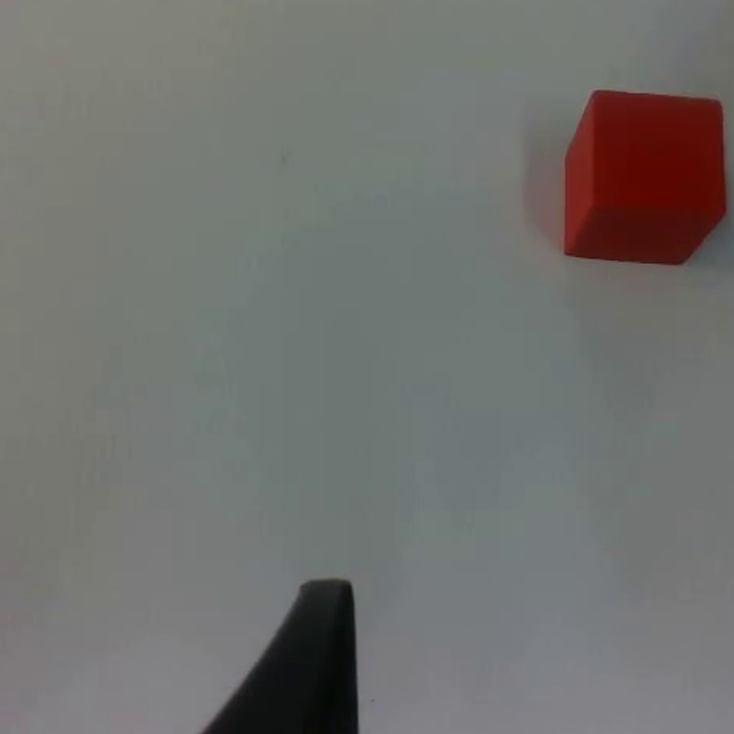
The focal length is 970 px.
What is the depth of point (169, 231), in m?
0.390
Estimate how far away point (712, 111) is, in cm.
36.0
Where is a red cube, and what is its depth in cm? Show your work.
Pixel: (646, 157)
Edges: (644, 261), (647, 95)
Size in the image = sqrt((647 - 644)**2 + (261 - 95)**2) = 166 px
Physical size ~ 6.4 cm
Depth = focal length * physical size / size in the image = 970 * 6.4 / 166 = 37.4 cm
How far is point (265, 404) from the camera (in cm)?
36.9
